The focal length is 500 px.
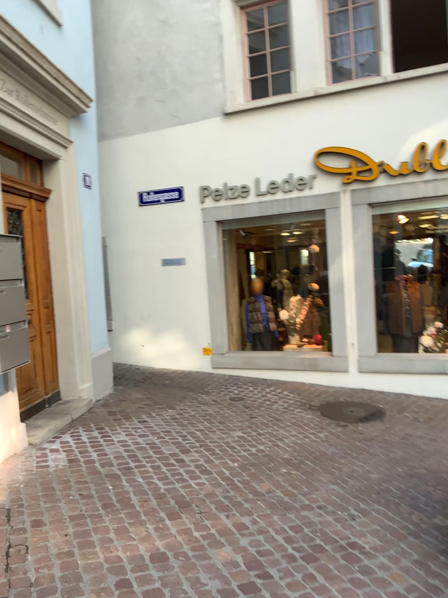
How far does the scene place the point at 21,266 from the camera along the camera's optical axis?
3.60m

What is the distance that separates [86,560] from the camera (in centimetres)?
248

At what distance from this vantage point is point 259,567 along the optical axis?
2.51 metres

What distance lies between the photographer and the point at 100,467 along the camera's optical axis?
3641 mm

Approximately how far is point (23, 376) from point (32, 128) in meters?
2.20

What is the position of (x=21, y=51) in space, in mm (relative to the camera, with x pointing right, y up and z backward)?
(-1658, 1997, -4066)

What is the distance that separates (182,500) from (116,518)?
0.45m

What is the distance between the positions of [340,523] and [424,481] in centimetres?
110

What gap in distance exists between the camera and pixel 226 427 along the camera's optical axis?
477cm

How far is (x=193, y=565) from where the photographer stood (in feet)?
8.18

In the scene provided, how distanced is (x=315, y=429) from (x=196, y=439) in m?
1.23

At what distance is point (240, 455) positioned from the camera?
160 inches

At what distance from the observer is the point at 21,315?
356 cm

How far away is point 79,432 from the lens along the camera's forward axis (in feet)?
14.3

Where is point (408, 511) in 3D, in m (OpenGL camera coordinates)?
(1.18, -1.38, -3.23)

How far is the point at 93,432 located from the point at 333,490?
2111 mm

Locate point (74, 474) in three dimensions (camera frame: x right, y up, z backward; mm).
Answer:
(-1052, -1237, -3500)
